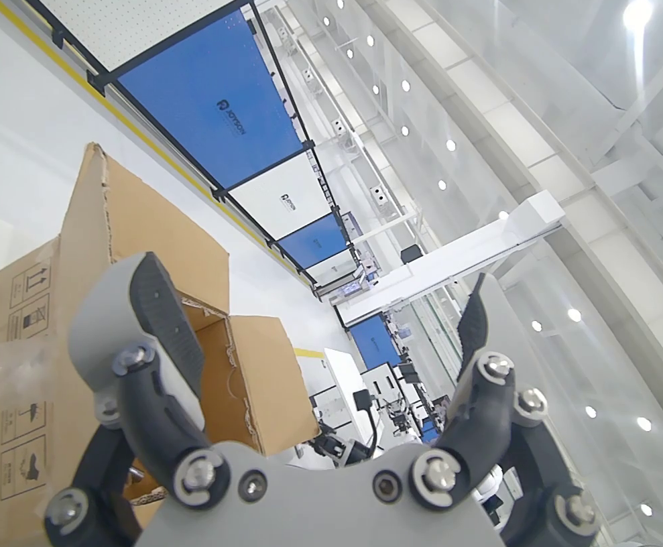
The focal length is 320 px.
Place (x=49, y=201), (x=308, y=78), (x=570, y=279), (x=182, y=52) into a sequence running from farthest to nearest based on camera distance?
(x=308, y=78) > (x=570, y=279) > (x=182, y=52) > (x=49, y=201)

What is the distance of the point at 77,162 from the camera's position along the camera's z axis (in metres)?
1.445

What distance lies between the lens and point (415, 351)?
940.5 centimetres

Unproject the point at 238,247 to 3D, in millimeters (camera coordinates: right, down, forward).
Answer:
(-964, -279, 3314)

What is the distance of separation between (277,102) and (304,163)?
2.747ft

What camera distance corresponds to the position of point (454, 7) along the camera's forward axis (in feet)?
25.161

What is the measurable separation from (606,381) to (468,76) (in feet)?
26.564

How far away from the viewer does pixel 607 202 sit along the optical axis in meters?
6.553

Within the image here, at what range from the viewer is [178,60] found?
6.466ft

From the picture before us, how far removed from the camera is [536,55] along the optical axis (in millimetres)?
6694

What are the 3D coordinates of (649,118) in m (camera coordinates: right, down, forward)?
(6.196, -2.995, 5.777)

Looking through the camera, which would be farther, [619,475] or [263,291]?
[619,475]

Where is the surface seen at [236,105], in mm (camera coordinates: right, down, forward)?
(-748, -1333, 2435)

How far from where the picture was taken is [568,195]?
22.082ft

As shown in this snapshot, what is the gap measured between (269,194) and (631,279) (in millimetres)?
7255

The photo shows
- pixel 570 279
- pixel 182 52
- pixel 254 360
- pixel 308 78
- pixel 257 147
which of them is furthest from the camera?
pixel 308 78

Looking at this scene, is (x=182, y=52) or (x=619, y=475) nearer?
(x=182, y=52)

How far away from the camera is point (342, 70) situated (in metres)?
10.012

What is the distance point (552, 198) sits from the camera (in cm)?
657.6

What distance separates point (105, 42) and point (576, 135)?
8.588 meters

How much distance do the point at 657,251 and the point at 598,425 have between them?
4.735 m

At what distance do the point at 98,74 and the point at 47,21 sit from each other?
0.362m
